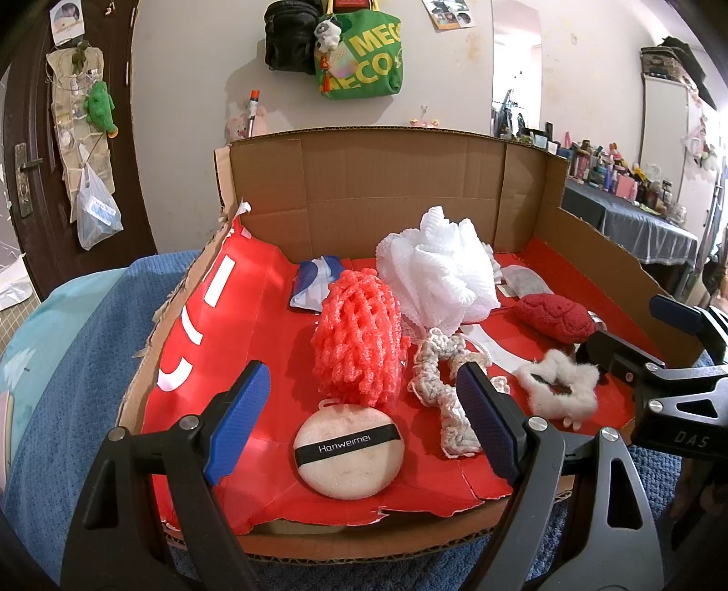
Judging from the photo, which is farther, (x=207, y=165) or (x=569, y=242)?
(x=207, y=165)

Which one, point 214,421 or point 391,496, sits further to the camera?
point 391,496

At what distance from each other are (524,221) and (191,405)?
0.364 metres

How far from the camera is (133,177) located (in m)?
0.943

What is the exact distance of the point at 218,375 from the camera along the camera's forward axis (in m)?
0.141

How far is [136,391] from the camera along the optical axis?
0.272 feet

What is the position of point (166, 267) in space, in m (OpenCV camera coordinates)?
(-0.243, -0.029, 0.289)

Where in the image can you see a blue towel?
[68,363]

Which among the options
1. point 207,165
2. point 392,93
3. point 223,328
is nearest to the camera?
point 223,328

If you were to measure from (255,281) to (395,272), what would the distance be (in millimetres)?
114

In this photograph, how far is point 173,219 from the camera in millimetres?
1163

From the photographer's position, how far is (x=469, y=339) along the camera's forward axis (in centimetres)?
19.3

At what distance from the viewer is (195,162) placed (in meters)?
1.025

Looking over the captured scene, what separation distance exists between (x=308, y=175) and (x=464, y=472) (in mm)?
256

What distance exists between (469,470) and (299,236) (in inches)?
9.64

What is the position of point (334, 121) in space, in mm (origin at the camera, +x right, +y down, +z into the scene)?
(-112, -693, 999)

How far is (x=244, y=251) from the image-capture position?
236 millimetres

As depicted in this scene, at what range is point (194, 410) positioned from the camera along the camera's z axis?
116mm
